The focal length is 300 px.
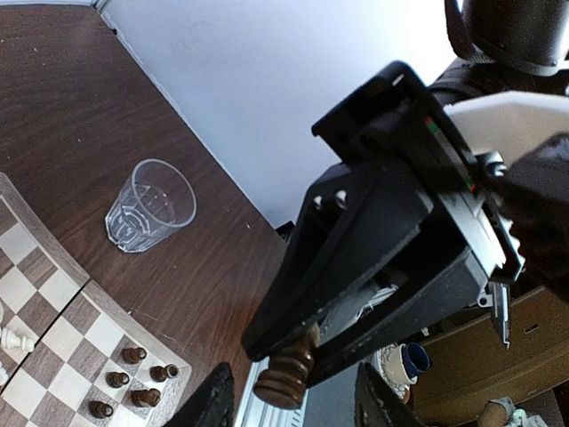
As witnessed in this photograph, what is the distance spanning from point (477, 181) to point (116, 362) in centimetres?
29.7

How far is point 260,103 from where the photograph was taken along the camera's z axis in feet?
1.851

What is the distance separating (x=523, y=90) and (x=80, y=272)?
0.358 meters

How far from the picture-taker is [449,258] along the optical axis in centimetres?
9.0

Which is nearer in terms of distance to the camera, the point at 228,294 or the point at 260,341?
the point at 260,341

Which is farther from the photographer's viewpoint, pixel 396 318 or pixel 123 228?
pixel 123 228

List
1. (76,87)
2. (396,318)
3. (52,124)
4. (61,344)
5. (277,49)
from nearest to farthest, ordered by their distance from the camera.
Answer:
(396,318) < (61,344) < (52,124) < (76,87) < (277,49)

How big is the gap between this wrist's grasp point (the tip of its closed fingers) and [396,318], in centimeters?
4.0

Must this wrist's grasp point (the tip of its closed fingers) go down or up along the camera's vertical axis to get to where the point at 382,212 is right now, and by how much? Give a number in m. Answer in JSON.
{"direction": "up", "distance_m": 0.056}

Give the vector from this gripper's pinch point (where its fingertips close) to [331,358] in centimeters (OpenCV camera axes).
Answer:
(1.2, -0.6, 0.3)

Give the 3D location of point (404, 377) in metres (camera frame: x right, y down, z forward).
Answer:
(0.278, 0.387, 0.645)

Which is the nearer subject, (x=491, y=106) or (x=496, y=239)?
(x=491, y=106)

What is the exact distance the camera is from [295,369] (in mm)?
89

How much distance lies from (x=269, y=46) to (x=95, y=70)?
32.2cm

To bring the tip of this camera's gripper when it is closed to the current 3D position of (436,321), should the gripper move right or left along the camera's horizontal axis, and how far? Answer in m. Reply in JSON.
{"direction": "right", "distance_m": 0.050}

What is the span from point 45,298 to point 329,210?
24.8 cm

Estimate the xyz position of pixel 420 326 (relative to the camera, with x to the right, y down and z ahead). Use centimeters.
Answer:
(4.5, 3.7, 9.4)

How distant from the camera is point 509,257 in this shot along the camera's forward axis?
10.2 centimetres

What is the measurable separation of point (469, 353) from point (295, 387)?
2804 mm

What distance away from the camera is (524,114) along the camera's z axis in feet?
0.203

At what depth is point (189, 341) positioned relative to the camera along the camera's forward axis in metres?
0.331

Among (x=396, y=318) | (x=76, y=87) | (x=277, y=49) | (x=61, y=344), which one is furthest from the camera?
(x=277, y=49)

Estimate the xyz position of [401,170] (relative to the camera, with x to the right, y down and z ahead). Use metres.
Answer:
(0.031, -0.015, 0.081)

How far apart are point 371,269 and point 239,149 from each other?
1.878 ft

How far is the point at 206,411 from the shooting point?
0.207ft

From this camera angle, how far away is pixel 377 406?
0.218 ft

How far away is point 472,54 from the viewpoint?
0.347 ft
